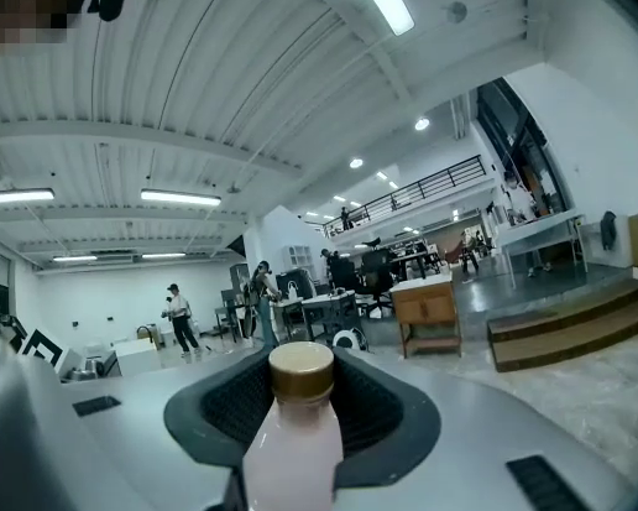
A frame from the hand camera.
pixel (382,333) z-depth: 8 feet
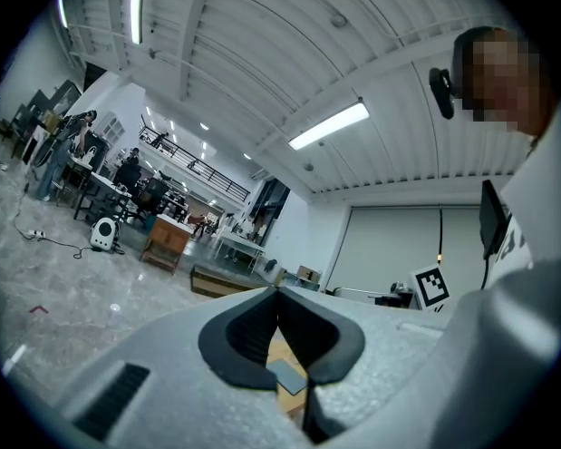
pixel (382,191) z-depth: 7 feet
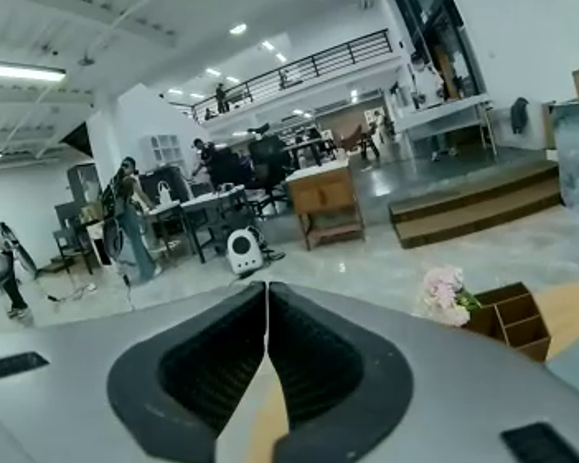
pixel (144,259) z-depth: 9 feet
